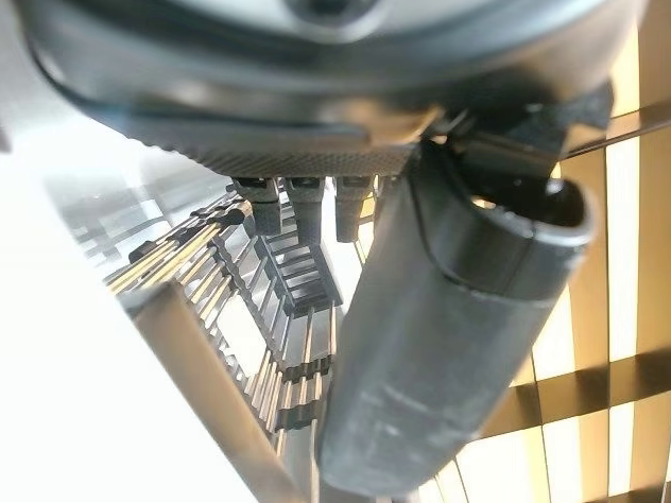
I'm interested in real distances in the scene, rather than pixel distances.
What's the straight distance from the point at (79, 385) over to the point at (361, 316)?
About 5.9 cm
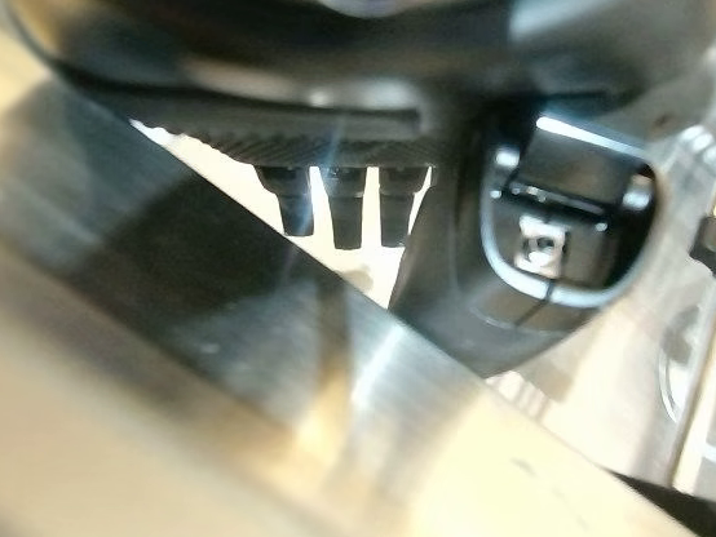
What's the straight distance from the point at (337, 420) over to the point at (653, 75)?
About 8.0 cm
